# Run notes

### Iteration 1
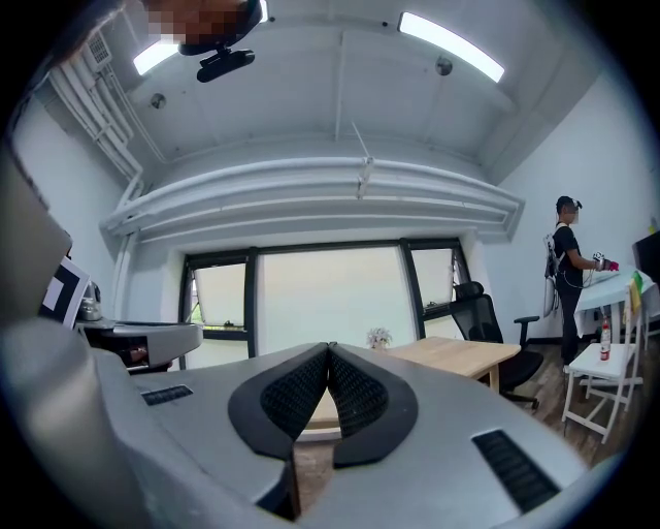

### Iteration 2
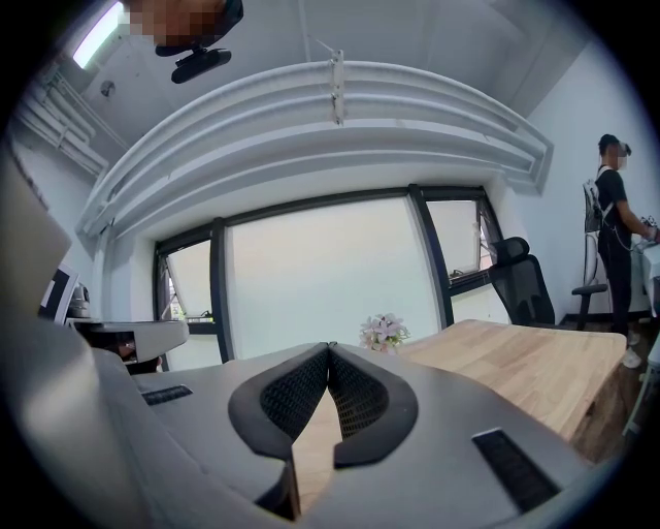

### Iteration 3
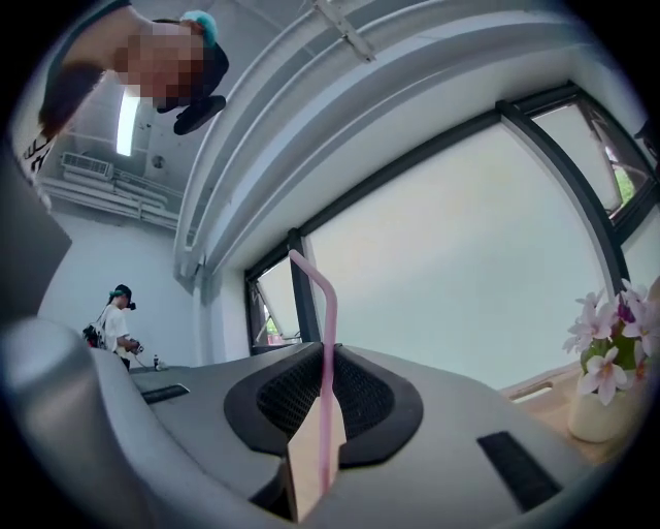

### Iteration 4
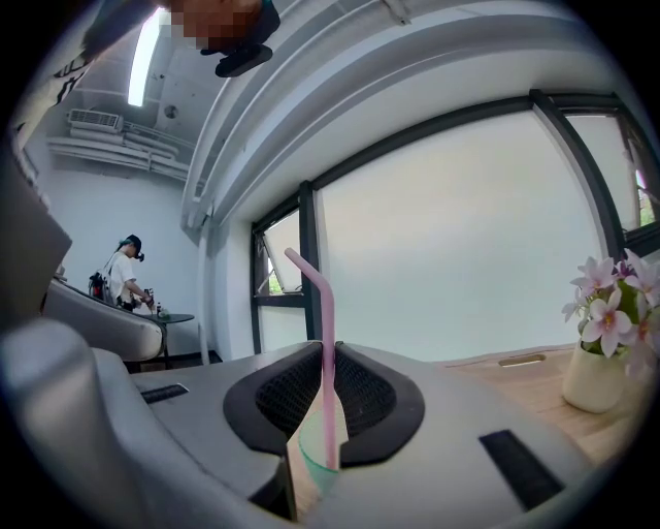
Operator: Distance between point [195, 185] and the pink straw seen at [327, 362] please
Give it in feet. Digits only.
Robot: 5.9
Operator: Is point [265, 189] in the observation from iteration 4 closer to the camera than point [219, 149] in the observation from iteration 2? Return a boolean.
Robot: False
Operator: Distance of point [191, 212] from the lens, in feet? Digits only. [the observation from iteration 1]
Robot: 3.5
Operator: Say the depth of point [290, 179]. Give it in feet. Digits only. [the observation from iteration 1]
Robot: 3.5
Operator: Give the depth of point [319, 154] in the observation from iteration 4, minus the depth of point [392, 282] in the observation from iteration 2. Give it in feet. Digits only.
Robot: -0.7
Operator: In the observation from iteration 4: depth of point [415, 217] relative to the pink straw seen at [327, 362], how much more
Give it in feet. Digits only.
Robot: 1.9
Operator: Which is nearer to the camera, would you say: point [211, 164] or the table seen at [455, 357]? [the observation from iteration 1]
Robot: table seen at [455, 357]
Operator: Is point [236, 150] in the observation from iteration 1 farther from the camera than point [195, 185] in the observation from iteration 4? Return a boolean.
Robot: True
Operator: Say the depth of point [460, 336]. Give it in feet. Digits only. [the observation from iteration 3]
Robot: 1.6
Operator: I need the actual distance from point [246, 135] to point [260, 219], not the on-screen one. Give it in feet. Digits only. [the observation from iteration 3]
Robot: 1.8
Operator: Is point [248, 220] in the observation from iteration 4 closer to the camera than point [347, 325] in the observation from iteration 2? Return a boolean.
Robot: False
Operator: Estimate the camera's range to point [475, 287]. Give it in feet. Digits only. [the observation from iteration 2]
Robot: 3.3
